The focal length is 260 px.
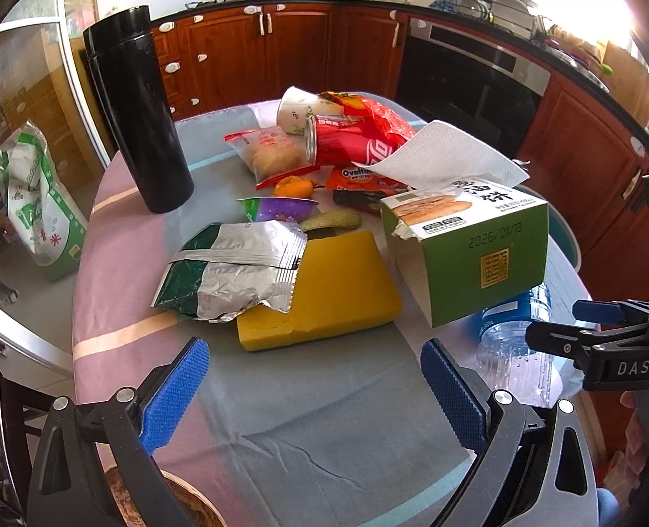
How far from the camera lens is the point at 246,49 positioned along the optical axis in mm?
931

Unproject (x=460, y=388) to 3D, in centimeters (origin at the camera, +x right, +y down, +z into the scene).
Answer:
(4.7, 4.2, 7.4)

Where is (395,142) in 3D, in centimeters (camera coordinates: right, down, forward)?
(6.9, -11.6, 22.9)

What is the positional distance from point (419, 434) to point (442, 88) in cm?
100.4

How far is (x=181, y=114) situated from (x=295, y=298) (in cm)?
138.0

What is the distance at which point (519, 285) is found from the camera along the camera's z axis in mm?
139

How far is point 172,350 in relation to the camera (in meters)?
0.173

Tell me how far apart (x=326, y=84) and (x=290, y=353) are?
5.135 feet

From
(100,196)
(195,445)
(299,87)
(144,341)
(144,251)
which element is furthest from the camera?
(299,87)

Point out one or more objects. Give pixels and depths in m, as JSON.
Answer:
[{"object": "green box", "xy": [483, 256], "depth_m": 0.130}, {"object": "yellow sponge", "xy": [341, 291], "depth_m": 0.179}, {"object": "black flask", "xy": [138, 107], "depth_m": 0.158}, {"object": "crumpled snack bag", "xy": [235, 269], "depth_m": 0.168}, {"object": "embossed paper towel", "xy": [440, 154], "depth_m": 0.170}, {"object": "red can", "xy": [346, 141], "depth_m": 0.242}]

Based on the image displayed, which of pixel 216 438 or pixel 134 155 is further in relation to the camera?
pixel 134 155

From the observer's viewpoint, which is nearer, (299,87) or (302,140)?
(302,140)

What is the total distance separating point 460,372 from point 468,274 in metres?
0.071

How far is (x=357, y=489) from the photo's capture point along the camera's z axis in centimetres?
12.5

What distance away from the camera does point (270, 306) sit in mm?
155

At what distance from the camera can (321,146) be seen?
0.242m

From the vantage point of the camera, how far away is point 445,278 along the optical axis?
0.135 m

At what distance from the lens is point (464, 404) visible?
0.070 metres
